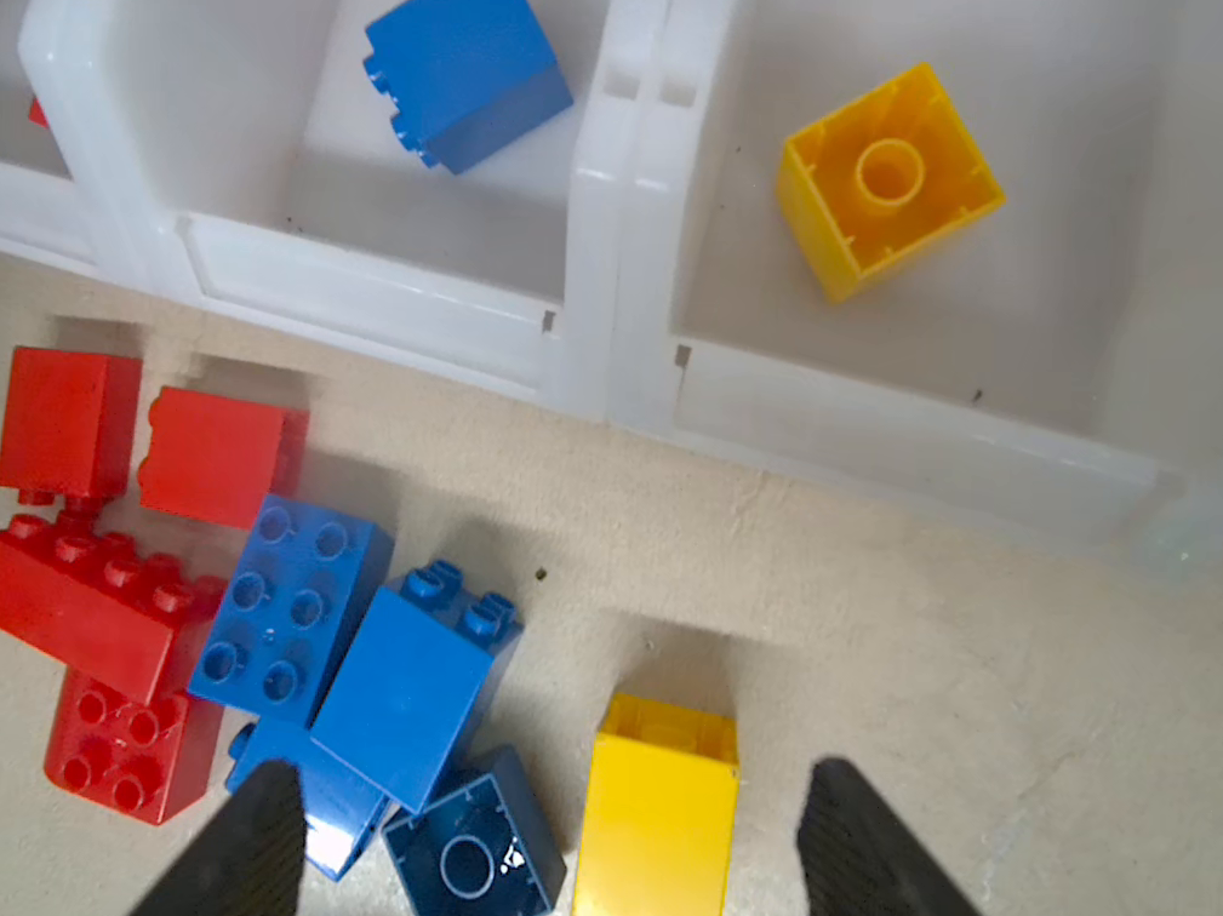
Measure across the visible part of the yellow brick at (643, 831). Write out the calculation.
Actual size ≈ 3.2 cm
Opposite edges: (583, 823), (732, 843)
Size in the image = √((732 − 583)² + (843 − 823)²) = 150 px
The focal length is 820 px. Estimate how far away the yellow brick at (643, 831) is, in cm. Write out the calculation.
Depth = focal length × actual size / size in the image = 820 × 3.2 / 150 = 17.5 cm
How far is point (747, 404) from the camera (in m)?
0.172
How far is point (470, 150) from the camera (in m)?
0.216
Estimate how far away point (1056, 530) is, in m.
0.165
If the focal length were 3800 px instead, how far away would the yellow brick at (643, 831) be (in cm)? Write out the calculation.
Depth = focal length × actual size / size in the image = 3800 × 3.2 / 150 = 81.1 cm
